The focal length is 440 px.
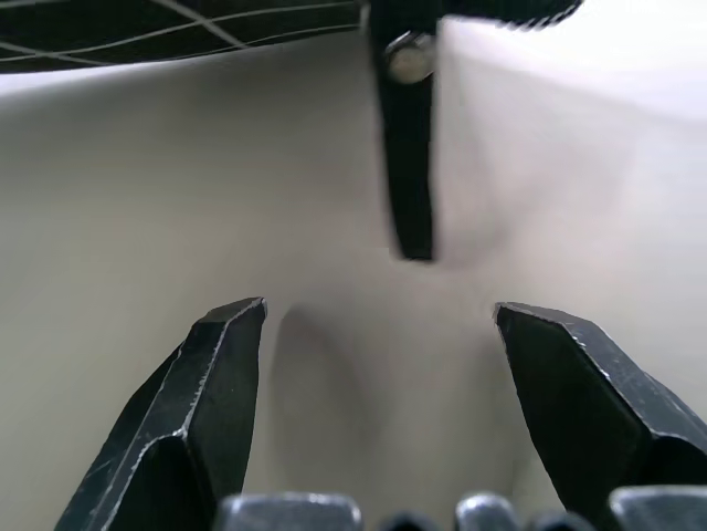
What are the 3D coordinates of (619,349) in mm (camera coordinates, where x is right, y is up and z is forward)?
(44, -14, 70)

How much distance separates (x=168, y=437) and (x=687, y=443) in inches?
2.70

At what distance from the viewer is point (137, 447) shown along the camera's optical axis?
0.06 m

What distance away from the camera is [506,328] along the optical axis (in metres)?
0.10

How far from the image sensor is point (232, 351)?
0.08m

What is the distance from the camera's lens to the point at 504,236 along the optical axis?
0.12 meters

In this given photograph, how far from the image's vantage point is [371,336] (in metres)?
0.11

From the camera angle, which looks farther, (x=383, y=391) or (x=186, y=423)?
(x=383, y=391)

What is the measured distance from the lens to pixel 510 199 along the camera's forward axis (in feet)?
0.40

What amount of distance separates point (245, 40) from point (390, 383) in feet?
0.38

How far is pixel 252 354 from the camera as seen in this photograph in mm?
87

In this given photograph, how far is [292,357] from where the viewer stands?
106 mm

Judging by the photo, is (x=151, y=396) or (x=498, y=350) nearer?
(x=151, y=396)

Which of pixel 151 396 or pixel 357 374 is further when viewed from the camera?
pixel 357 374

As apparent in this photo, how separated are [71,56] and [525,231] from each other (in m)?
0.14

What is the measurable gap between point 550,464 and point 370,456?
0.04 meters

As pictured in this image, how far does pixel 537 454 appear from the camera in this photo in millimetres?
90

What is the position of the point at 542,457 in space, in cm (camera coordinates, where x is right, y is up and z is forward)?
(3.6, -3.5, 8.0)

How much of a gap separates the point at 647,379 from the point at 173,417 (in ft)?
0.23

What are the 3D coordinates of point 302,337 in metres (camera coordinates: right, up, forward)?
(-0.011, -0.018, 0.107)
